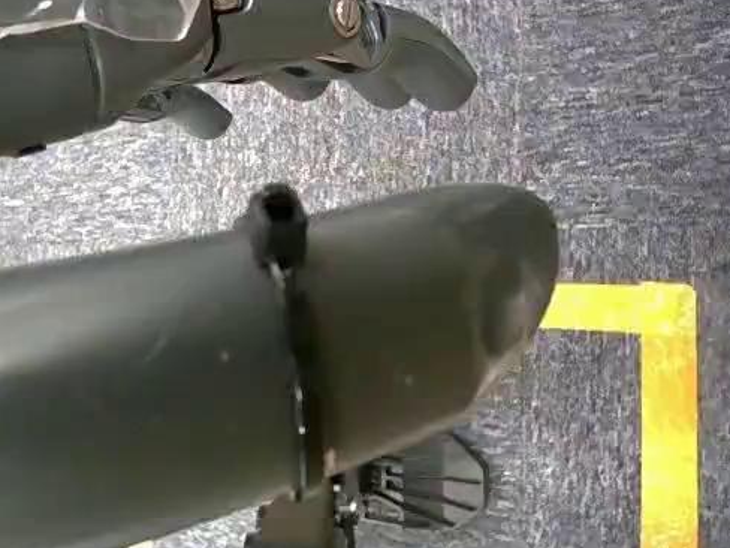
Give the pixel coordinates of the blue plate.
This photo doesn't show any blue plate.
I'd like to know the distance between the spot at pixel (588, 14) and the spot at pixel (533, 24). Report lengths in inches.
2.1 inches
